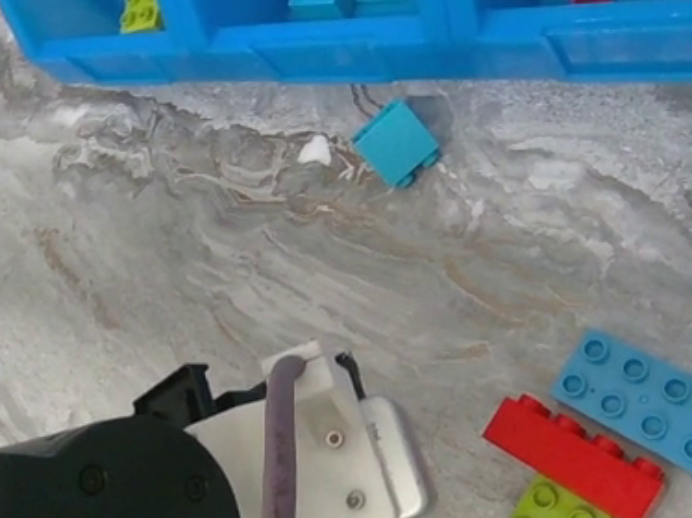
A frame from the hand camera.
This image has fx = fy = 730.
If something struck the light-blue lego @ x=644, y=398 on its right as seen in the photo, would the light-blue lego @ x=644, y=398 move toward the middle or the edge of the frame?

the middle

Of two statements, 'the red block @ x=591, y=467 is left of the centre' and 'the red block @ x=591, y=467 is right of the centre', which is false, the first or the second?

the first

Pushing the light-blue lego @ x=644, y=398 rightward: does that bring it nearer the image centre?

no

With the gripper at the image centre, which of its sides is less likely to bump the red block @ x=591, y=467, right or left?

left

